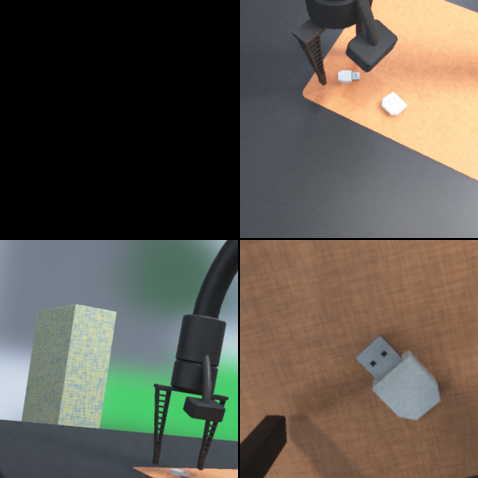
- measured depth of the point at (336,336): 10 cm.
- viewer distance to the point at (379,400): 11 cm.
- camera range to the plug at (400,378): 10 cm.
- depth reading for the point at (366,260): 10 cm.
- viewer distance to the point at (248,325): 11 cm.
- the point at (424,262) camera distance: 9 cm.
- the point at (241,456) depth (from camera): 8 cm.
- the point at (417,258) distance from lens: 9 cm.
